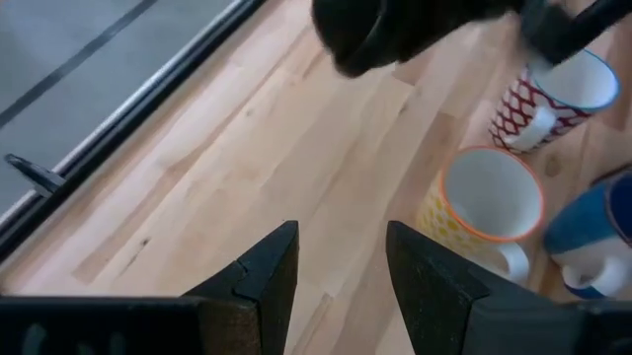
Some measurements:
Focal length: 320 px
Projected onto the approach axis, the distance from the fingertips to the yellow-rimmed patterned mug at (481, 210) comes to 0.207m.
The approach depth from the fingertips to the red-and-white patterned mug at (551, 99) is about 0.214m.
The left/right gap between the gripper fingers and the yellow-rimmed patterned mug at (481, 210) measures 0.160m to the right.
To line the gripper up with the blue mug at (589, 231), it needs to move 0.225m to the right.
Lining up the fingers on the red-and-white patterned mug at (551, 99) means moving them 0.212m to the right and 0.025m up.
Counting only the direction the gripper points, the blue mug at (589, 231) is ahead of the jaw tips by 0.147m.
